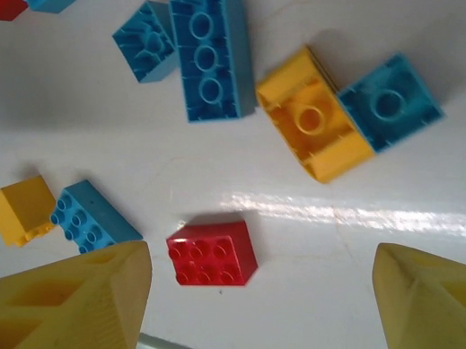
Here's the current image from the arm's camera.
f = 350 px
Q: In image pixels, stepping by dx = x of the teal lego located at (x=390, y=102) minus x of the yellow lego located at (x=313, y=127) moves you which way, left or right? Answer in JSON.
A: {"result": "right"}
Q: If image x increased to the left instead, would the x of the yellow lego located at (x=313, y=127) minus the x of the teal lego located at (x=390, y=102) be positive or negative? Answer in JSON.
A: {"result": "positive"}
